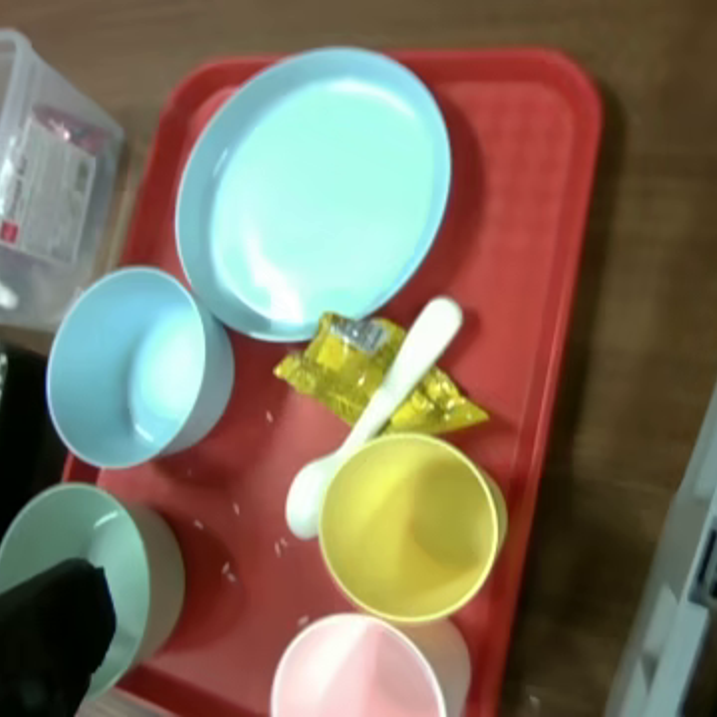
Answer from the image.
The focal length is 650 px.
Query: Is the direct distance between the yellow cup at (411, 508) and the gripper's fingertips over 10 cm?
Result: yes
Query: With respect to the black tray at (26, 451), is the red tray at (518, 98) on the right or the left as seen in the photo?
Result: right
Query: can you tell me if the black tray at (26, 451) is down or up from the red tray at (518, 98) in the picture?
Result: down
